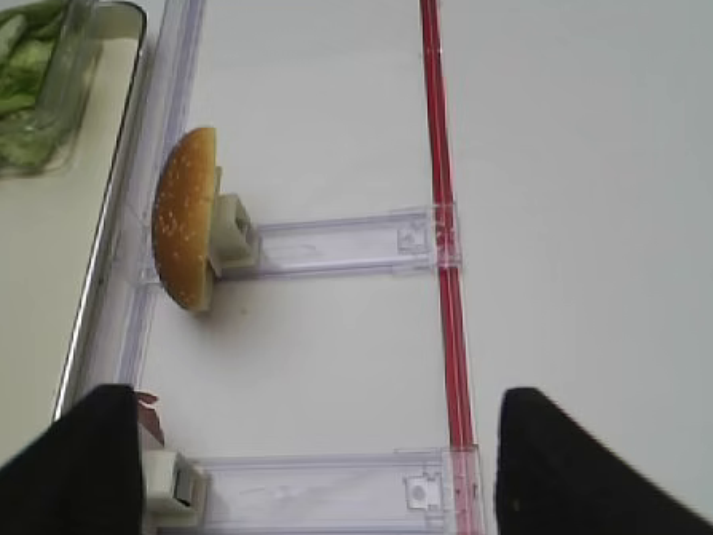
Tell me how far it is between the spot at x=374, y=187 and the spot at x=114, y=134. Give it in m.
0.174 meters

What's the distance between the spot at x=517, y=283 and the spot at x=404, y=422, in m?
0.091 meters

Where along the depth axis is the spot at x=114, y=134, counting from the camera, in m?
0.484 meters

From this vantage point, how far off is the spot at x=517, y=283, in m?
0.393 meters

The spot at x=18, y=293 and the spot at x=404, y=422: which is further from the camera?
the spot at x=18, y=293

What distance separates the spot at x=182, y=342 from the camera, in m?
0.399 meters

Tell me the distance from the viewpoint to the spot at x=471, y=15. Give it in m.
0.502 meters

